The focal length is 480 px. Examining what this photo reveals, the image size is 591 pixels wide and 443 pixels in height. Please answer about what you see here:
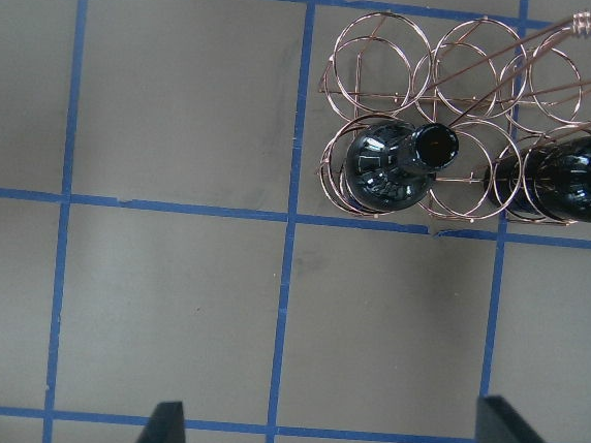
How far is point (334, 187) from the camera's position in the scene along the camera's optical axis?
16.24 inches

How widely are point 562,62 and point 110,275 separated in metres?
0.56

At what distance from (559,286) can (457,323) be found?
4.92 inches

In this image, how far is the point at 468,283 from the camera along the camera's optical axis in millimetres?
538

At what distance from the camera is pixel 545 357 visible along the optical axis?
543 mm

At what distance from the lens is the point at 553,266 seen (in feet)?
1.77

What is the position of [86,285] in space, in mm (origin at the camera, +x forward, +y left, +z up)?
(518, 227, -70)

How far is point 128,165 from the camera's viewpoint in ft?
1.69

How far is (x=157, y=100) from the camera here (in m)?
0.52

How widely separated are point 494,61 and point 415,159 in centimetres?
32.8

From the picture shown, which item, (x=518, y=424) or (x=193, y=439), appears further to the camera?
(x=193, y=439)

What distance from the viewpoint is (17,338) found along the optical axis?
51.6 cm

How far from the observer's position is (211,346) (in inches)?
20.71

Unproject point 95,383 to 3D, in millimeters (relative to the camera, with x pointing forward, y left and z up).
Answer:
(521, 220, -178)

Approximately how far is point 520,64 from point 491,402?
0.49 metres

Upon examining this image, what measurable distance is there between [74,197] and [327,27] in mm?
330

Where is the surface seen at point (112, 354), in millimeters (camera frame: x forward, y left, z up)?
(521, 201, -146)

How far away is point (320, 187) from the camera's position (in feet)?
1.73

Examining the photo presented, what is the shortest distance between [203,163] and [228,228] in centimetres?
7.6

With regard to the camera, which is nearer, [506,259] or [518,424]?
[518,424]
